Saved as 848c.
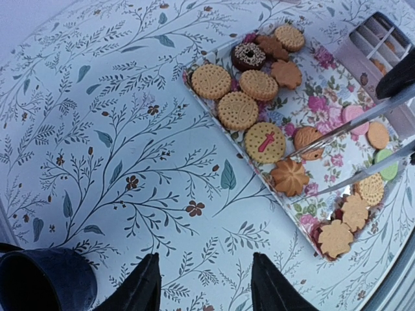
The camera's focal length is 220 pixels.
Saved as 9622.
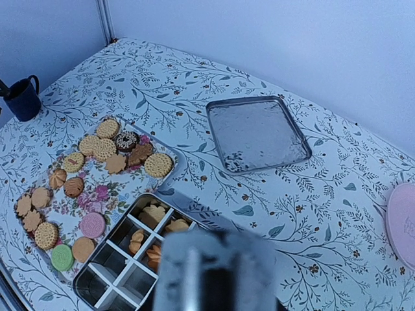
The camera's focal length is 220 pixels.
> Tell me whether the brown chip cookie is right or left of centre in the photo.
left
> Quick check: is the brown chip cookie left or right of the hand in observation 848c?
right
